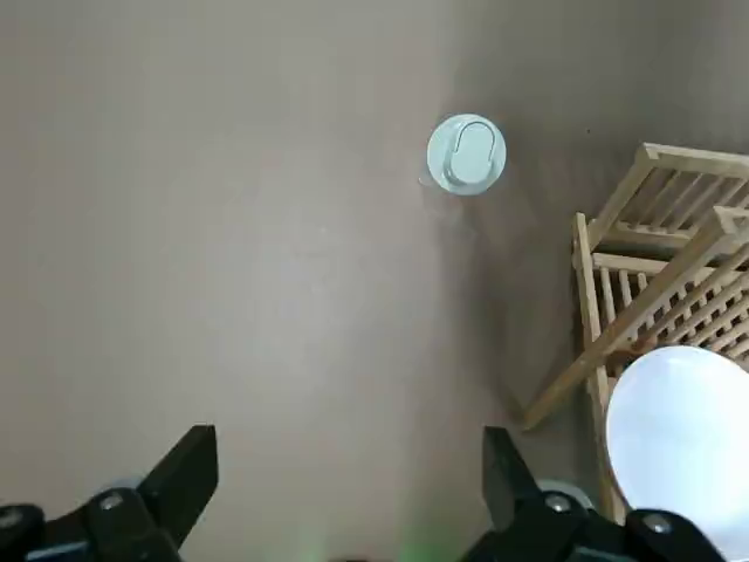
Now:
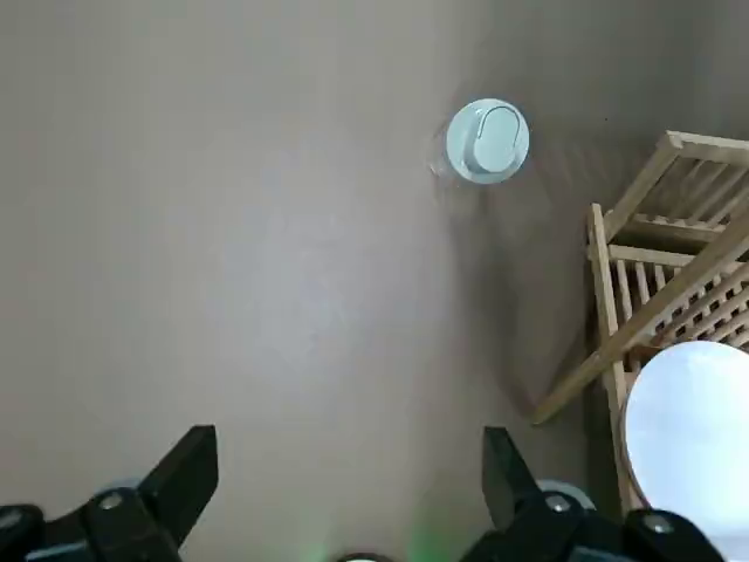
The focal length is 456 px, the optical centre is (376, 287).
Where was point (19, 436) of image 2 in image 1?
[18, 443]
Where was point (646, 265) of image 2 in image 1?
[629, 272]
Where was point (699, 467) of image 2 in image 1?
[679, 468]
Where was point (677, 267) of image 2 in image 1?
[659, 274]
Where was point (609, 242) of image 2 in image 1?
[592, 251]
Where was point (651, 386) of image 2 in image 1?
[632, 391]
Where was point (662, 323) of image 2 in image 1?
[644, 325]
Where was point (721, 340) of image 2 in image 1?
[701, 343]
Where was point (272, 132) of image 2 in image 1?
[265, 146]
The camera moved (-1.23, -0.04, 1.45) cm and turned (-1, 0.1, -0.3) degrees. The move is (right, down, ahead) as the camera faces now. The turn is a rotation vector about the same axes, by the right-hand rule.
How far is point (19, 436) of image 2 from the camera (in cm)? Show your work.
Same point in image 1: (18, 443)
Lens distortion: small
Without the rotation = (18, 443) rotated by (1, -0.1, 0.3) degrees = (18, 433)
Shift in y = 433 - 436 = -3 px, too small to triangulate
Estimated depth ~ 65.4 cm
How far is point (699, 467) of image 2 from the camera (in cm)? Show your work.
Same point in image 1: (679, 468)
Lens distortion: small
Without the rotation = (679, 468) rotated by (1, -0.1, 0.3) degrees = (675, 460)
Shift in x = 675 - 699 = -24 px
Pixels from centre = 675 - 376 = 299 px
Depth = (focal length * move right - pixels from centre * move ahead) / shift = (456 * (-1.23) - 299 * 1.45) / (-24) = (-560.88 - 433.55) / (-24) = -994.43 / (-24) = 41.4 cm
